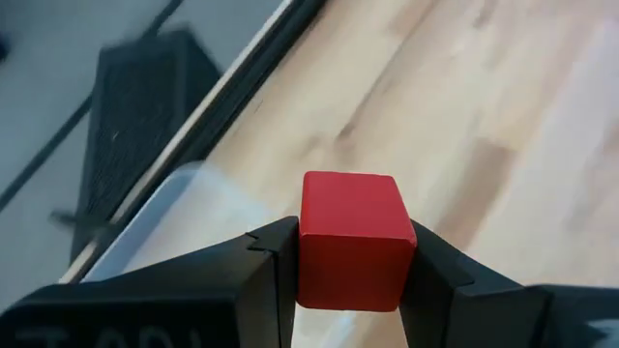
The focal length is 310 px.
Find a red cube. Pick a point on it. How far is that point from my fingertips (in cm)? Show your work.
Where the fingertips would meet: at (341, 231), depth: about 11.0 cm
Red cube: at (350, 240), depth: about 7.9 cm
Ahead = object depth - fingertip depth = 7.9 - 11.0 = -3.1 cm
Right of the fingertips: about -0.1 cm
Down from the fingertips: about -0.3 cm
Straight-line distance = sqrt(ahead^2 + right^2 + down^2) = sqrt((-3.1)^2 + (-0.1)^2 + (-0.3)^2) = 3.1 cm
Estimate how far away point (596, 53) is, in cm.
26.0
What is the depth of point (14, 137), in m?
1.609
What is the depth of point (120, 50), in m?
0.792
